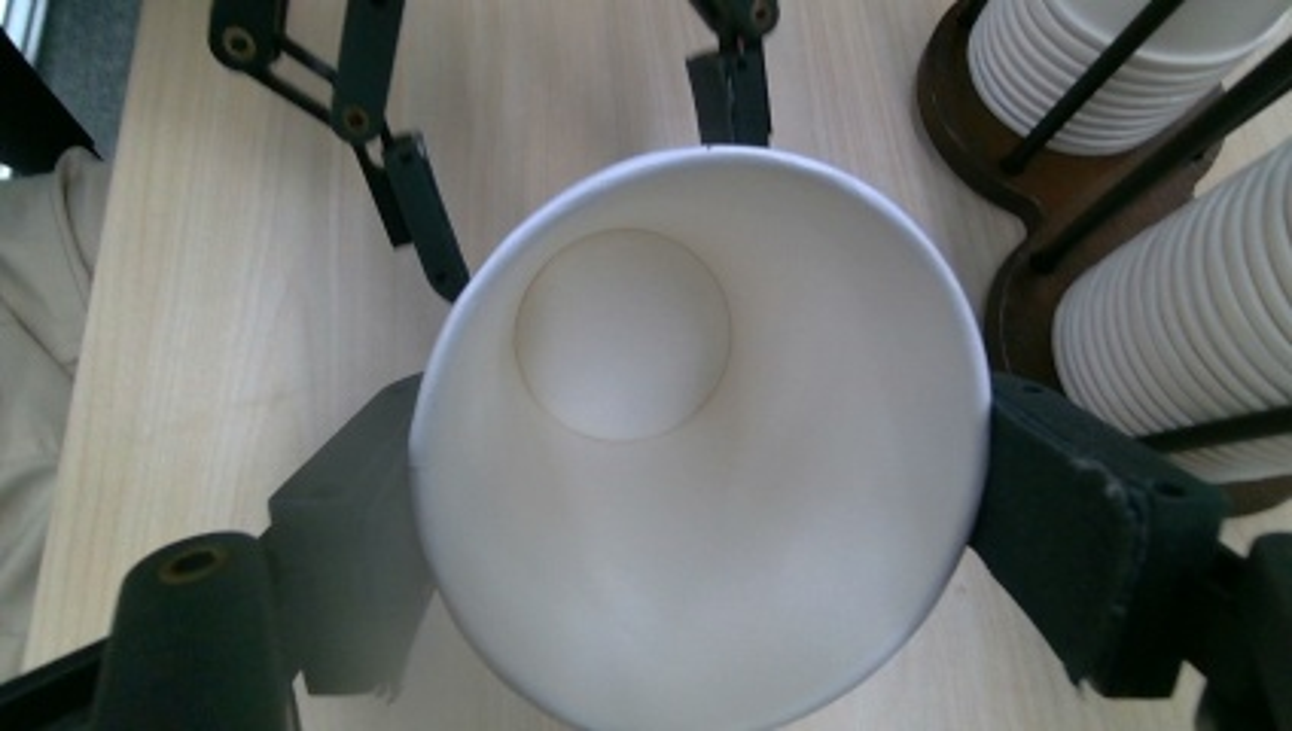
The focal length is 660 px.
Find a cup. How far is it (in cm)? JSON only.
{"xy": [693, 443], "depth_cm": 15.2}
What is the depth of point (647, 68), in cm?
25.6
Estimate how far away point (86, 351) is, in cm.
22.2
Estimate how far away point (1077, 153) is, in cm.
22.9
